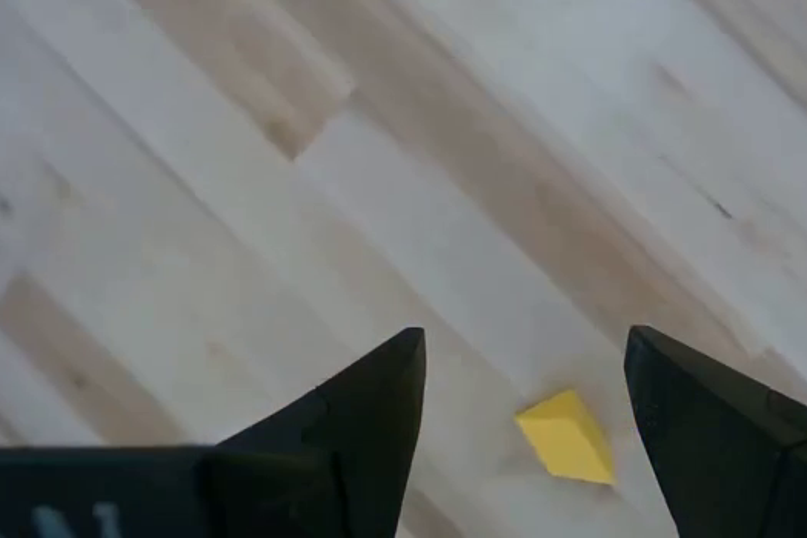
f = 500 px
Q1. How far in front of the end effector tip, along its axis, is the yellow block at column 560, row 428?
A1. around 2.7 inches

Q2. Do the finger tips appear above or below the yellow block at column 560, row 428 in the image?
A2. above

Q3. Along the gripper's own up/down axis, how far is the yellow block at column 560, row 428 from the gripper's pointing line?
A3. 3.0 inches down

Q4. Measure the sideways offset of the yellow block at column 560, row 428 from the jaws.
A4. 0.9 inches to the right

